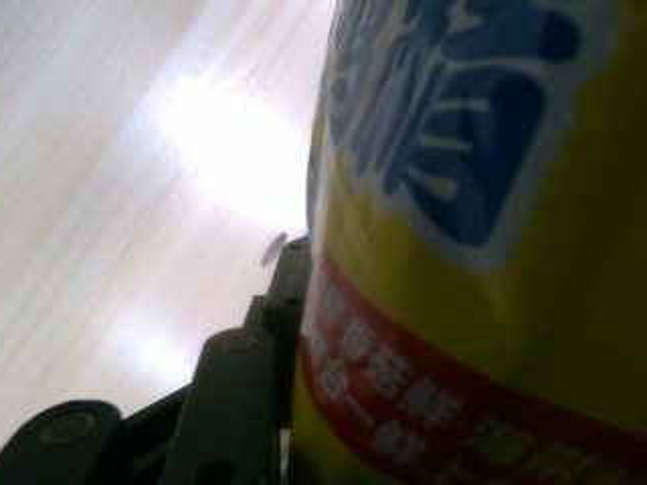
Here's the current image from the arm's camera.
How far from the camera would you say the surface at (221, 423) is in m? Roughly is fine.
Around 0.07 m.
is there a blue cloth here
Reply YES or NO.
NO
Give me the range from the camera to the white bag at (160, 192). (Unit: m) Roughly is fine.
I'd need a view that shows the white bag, and this one doesn't.
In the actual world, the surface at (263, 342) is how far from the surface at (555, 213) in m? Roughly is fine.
It's about 0.06 m.
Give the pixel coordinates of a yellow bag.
(555, 253)
